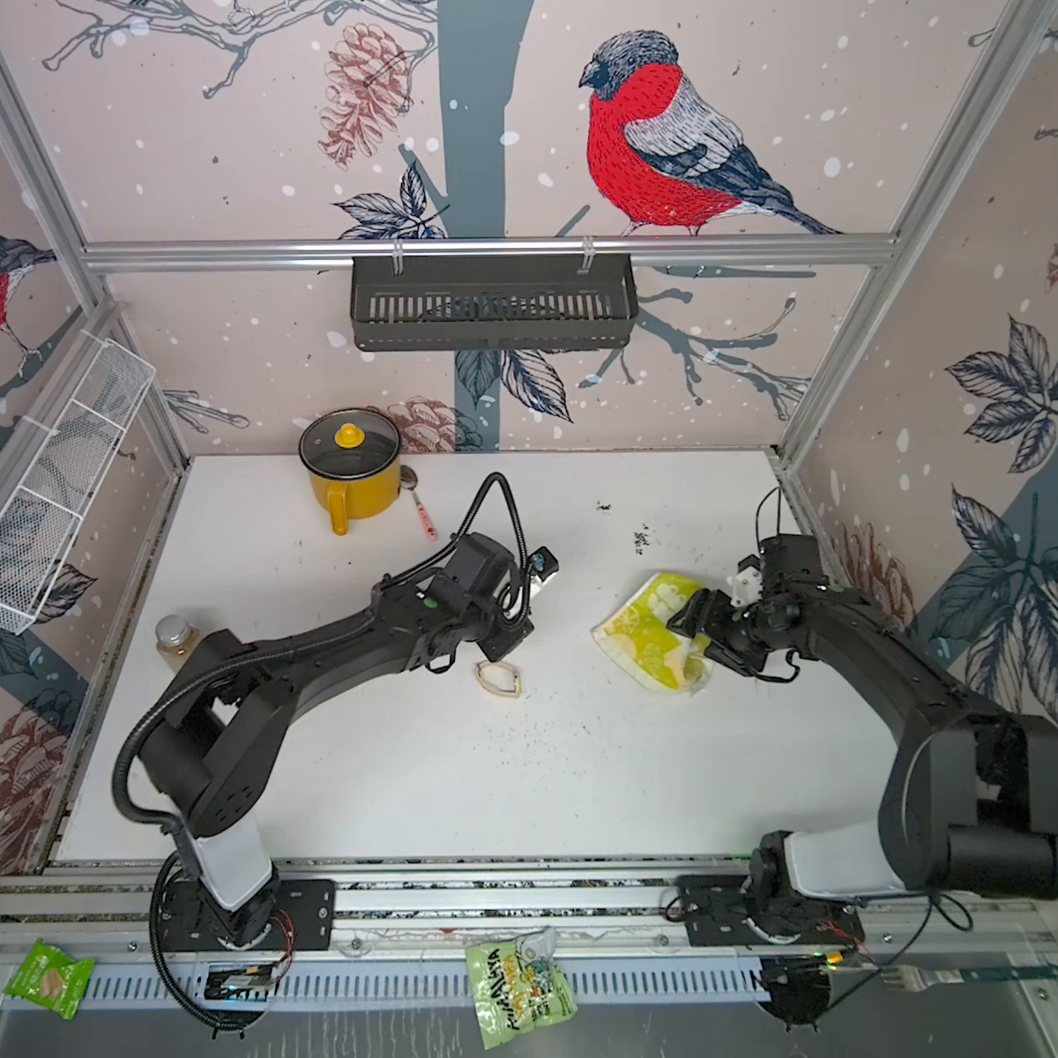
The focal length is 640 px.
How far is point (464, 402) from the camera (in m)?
1.189
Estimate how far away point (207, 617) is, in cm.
100.0
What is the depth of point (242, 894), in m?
0.620
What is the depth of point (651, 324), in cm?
106.9
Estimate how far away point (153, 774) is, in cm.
48.0
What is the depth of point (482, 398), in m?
1.188
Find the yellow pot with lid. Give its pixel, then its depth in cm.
(351, 456), 110.4 cm
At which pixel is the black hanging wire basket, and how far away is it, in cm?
(488, 306), 106.2 cm
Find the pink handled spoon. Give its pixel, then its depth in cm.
(408, 477), 118.7 cm
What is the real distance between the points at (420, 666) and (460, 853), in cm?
31.0
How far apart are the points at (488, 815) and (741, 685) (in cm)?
41.3
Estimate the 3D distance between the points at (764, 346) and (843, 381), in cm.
15.5
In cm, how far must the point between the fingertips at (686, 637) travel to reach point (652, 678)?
7.4
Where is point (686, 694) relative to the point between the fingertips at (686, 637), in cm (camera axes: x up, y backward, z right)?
-8.6, -2.3, 0.9
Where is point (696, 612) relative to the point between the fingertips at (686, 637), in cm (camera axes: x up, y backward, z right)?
4.9, 7.9, -1.7
